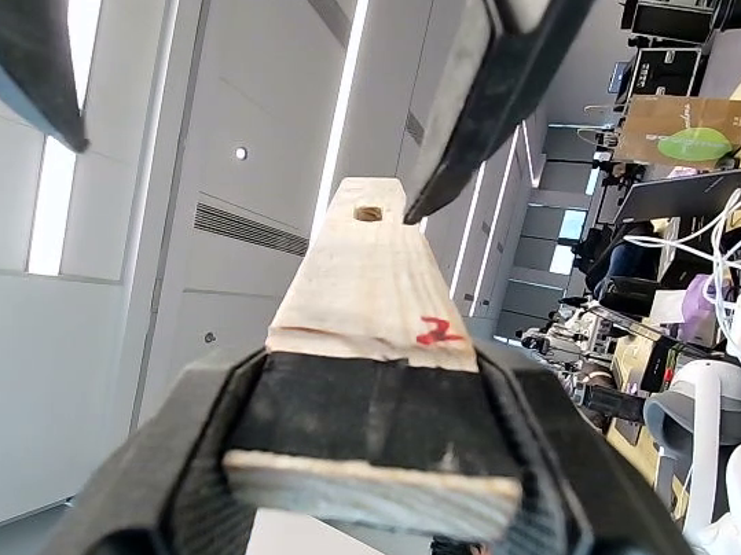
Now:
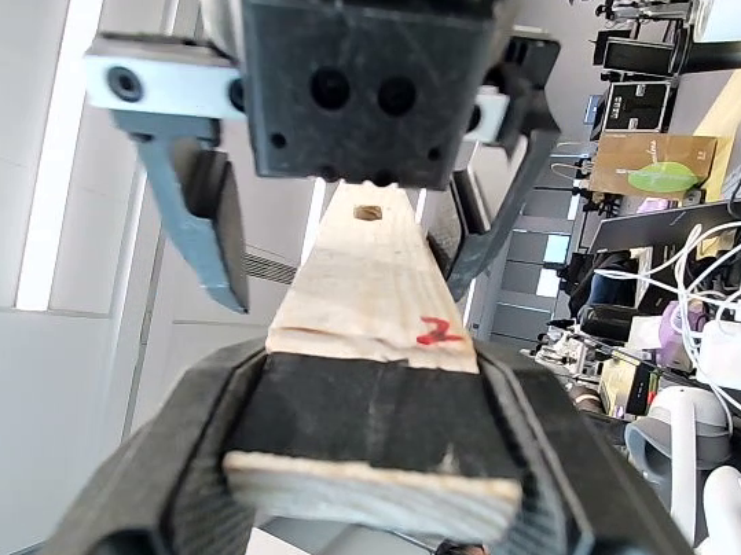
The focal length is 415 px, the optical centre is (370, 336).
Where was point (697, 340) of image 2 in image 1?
[729, 311]
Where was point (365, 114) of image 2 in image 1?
moved
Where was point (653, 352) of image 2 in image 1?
[674, 327]
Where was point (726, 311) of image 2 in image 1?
out of view
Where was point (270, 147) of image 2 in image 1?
moved
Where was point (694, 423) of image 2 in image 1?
[719, 398]
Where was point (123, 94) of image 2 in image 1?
moved
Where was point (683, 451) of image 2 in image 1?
[706, 425]
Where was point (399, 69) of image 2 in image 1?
moved
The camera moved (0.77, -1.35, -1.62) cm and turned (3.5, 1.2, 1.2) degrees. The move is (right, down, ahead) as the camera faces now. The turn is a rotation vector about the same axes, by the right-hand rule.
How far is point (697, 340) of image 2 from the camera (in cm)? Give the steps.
Same point in image 1: (729, 311)
Lens distortion: small
With the camera's turn undone = (729, 311) rotated by (-3.5, -1.2, -1.2) degrees = (713, 329)
Parallax in x = 713 − 697 = 16 px
Pixels from centre = 713 − 370 = 343 px
Depth = (focal length × move right − pixels from centre × move ahead) / parallax = (415 × 0.77 − 343 × (-1.62)) / 16 = (319.55 − (-555.66)) / 16 = 875.21 / 16 = 54.7 cm
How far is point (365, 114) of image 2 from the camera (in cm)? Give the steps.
Same point in image 1: it moved, so can't triangulate
Depth by eye ≈ 7.6 cm
